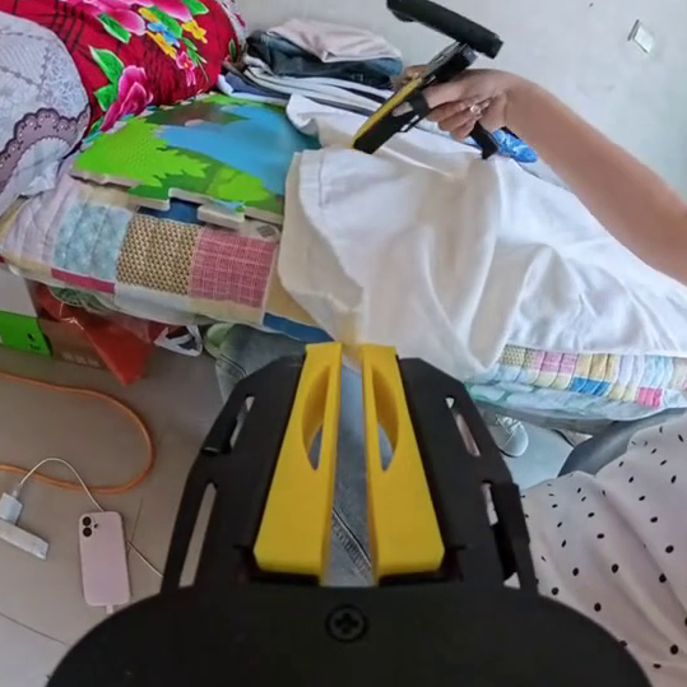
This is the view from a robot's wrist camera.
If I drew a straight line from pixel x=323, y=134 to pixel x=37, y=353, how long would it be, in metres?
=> 1.013 metres
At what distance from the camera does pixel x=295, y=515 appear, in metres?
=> 0.069 metres
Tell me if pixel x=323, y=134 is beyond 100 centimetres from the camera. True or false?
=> false
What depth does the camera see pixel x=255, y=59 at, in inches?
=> 28.5 inches
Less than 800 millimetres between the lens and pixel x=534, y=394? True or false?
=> true
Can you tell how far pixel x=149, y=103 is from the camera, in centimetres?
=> 49.2 centimetres
